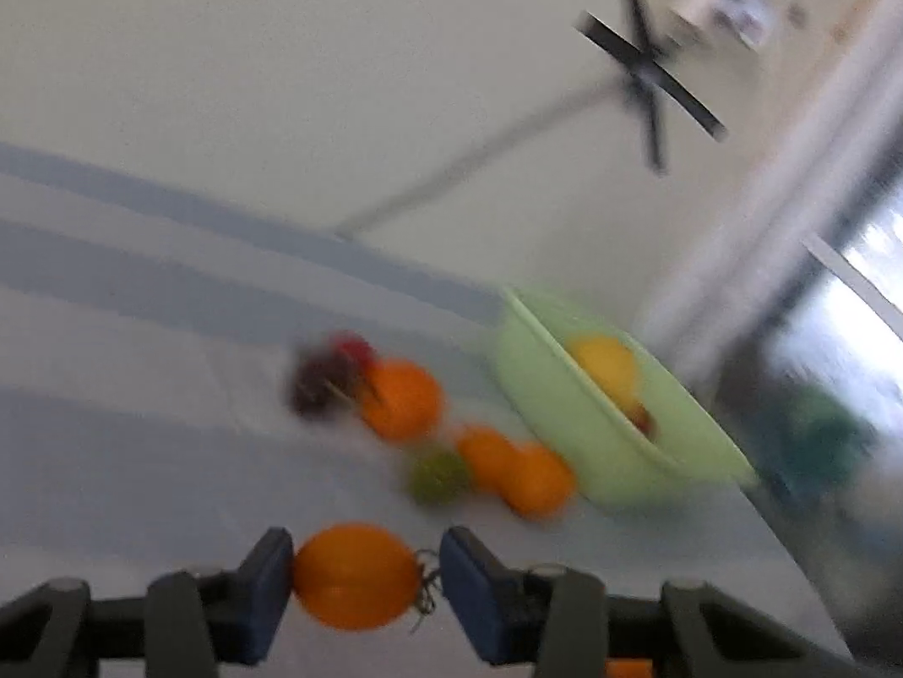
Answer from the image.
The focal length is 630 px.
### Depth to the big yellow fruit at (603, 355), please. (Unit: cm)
37.7 cm

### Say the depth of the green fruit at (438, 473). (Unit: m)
0.245 m

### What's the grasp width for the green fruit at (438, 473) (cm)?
2.6 cm

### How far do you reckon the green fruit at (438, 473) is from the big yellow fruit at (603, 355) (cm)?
18.6 cm

